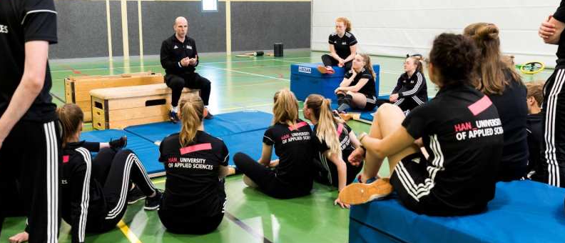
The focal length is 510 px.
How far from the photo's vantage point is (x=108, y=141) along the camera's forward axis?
558 cm

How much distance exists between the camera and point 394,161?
2.69 metres

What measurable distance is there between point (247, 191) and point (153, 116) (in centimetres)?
287

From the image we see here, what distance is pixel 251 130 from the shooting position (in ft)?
20.2

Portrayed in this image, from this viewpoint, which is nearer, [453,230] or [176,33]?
[453,230]

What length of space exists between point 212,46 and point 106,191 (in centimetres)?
1507

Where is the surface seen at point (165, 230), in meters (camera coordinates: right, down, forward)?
(-0.80, 0.74, 3.45)

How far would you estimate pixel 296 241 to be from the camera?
335cm

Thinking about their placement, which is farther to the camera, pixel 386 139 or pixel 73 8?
pixel 73 8

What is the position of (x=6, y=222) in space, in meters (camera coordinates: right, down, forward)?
(-1.96, 0.72, 3.51)

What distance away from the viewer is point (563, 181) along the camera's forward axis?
3212 millimetres

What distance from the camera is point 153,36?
16761mm

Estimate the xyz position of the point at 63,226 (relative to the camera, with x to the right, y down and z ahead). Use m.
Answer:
(-1.54, 0.74, 3.49)

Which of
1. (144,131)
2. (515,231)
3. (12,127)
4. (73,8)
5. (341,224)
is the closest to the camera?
(12,127)

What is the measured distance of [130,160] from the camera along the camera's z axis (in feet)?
11.5

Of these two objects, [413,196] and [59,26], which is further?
[59,26]

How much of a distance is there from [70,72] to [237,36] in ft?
24.0

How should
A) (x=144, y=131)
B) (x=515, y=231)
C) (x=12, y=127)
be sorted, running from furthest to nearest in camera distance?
1. (x=144, y=131)
2. (x=515, y=231)
3. (x=12, y=127)

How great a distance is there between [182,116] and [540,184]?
2.09m

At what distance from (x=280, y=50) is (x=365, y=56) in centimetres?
999

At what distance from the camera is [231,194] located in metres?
4.18

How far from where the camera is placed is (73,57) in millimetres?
15548

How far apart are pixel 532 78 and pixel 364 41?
286 inches
